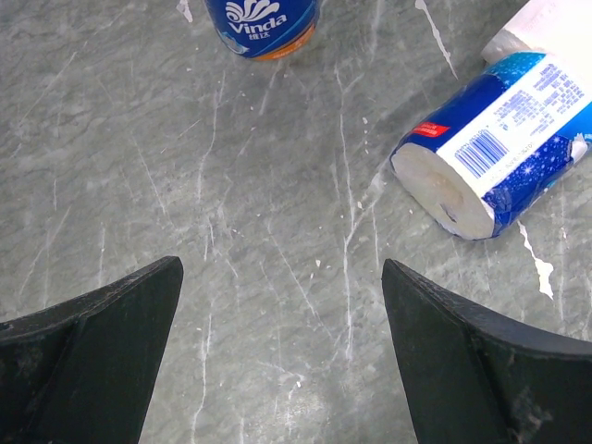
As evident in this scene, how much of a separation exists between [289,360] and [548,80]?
0.299 meters

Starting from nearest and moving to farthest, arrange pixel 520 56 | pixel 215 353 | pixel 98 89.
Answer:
pixel 520 56 < pixel 215 353 < pixel 98 89

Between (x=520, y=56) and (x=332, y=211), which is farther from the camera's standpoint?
(x=332, y=211)

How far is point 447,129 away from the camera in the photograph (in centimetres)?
25.1

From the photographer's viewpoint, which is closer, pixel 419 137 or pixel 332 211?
pixel 419 137

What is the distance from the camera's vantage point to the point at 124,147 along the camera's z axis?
1.152ft

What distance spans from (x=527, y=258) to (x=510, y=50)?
186mm

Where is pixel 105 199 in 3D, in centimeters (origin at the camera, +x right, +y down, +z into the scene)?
(-18.2, -2.4, 34.7)

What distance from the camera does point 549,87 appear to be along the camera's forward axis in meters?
0.245

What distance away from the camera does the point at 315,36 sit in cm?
36.0

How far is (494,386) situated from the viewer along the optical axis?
72 mm

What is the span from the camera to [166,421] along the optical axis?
0.329 m

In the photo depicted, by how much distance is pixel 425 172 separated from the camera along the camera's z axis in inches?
11.32

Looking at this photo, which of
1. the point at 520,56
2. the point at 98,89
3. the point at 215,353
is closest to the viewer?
the point at 520,56

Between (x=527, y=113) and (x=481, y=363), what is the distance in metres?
0.229

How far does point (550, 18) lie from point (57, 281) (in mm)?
468

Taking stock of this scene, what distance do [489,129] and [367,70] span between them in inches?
6.10

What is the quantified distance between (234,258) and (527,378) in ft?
0.971

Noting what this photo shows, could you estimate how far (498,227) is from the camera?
0.834 ft

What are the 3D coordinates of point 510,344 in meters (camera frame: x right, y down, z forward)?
(0.041, 0.023, 0.068)

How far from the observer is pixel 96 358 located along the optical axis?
0.298ft

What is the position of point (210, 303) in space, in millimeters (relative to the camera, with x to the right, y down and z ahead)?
(-79, 74, 338)
